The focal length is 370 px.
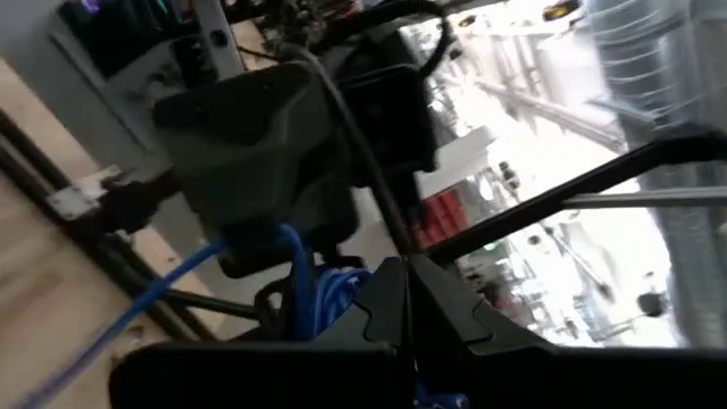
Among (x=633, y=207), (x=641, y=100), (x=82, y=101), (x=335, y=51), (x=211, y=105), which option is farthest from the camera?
(x=641, y=100)

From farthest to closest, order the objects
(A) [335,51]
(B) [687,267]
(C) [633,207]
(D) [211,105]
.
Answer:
(B) [687,267]
(C) [633,207]
(A) [335,51]
(D) [211,105]

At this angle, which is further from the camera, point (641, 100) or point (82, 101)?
point (641, 100)

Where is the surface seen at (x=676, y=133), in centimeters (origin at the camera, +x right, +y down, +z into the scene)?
(49.7, -11.8, 58.1)

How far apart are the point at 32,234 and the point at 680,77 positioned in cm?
276.3

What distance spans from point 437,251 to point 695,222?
248.9 centimetres

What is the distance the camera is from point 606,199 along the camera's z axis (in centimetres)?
57.9

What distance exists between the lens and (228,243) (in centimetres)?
13.1

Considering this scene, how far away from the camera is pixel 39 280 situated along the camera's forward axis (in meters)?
0.584

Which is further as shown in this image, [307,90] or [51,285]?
[51,285]

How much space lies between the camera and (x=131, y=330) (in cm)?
68.5

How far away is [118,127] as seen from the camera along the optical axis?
2.023 m

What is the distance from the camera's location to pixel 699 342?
8.306ft

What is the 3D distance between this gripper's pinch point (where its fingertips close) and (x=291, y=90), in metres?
0.072

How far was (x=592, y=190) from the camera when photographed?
61.7cm

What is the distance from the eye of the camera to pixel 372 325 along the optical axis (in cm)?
6.4

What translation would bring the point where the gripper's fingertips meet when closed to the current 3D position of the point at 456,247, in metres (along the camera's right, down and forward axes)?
(0.153, 0.053, 0.558)

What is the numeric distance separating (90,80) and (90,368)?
1.984 meters

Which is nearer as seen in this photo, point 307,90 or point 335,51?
point 307,90

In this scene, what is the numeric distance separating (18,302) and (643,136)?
282.0 centimetres

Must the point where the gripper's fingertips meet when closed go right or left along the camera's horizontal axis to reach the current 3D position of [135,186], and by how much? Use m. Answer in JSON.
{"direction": "left", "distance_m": 0.399}

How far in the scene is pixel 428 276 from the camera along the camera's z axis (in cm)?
8.7

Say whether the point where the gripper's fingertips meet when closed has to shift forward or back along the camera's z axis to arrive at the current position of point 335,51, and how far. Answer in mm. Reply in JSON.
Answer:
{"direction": "forward", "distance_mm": 106}

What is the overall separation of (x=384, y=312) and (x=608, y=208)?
641 millimetres

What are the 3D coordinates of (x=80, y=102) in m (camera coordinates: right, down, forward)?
(-1.453, -0.533, 1.851)

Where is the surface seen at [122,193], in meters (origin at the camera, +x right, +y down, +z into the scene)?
(-0.417, -0.024, 0.624)

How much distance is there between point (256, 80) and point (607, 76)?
8.909 feet
